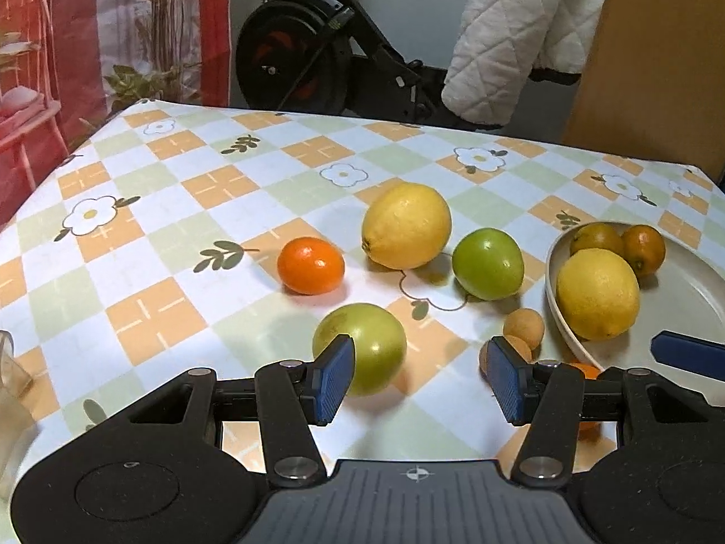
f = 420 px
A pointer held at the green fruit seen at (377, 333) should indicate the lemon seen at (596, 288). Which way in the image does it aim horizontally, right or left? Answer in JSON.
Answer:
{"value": "right"}
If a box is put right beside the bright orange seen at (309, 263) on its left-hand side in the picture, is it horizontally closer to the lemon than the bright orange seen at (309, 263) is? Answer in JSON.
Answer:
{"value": "no"}
